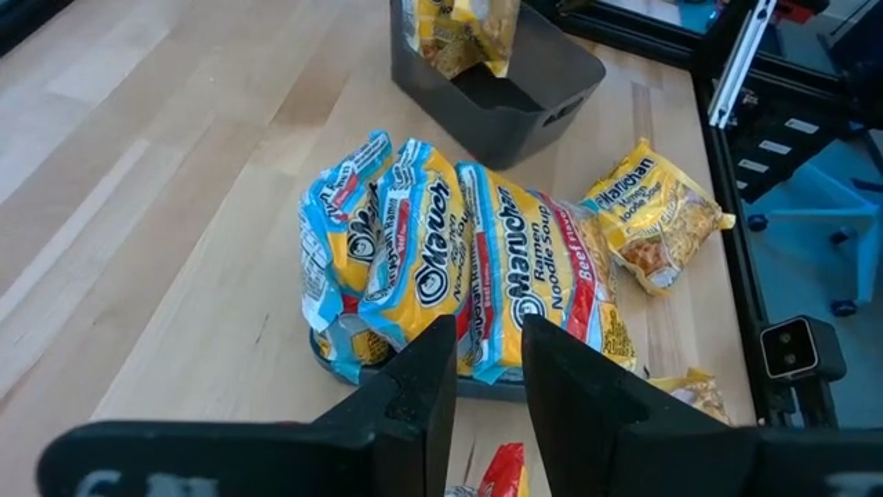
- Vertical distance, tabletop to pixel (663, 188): 4 centimetres
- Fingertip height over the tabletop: 22 centimetres
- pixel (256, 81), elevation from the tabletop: 0 centimetres
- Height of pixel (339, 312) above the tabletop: 10 centimetres
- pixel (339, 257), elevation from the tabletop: 13 centimetres
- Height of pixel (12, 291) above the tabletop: 0 centimetres
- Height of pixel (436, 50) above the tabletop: 5 centimetres
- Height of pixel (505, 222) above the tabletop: 12 centimetres
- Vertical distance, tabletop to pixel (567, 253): 11 centimetres
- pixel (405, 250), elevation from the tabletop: 14 centimetres
